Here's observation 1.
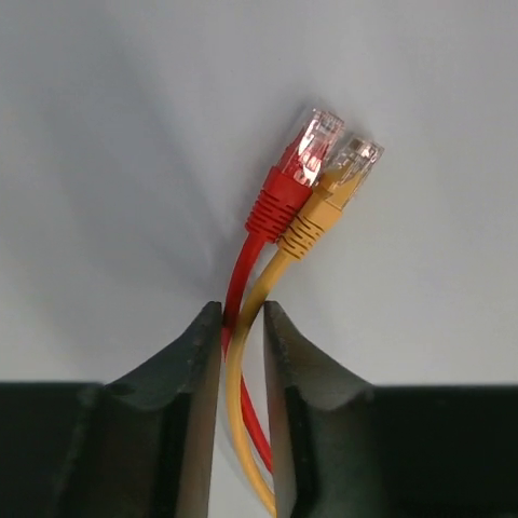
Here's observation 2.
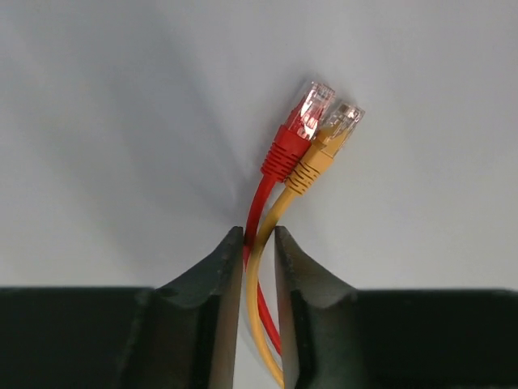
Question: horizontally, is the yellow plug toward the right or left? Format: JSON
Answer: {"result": "right"}

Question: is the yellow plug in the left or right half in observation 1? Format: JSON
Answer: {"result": "right"}

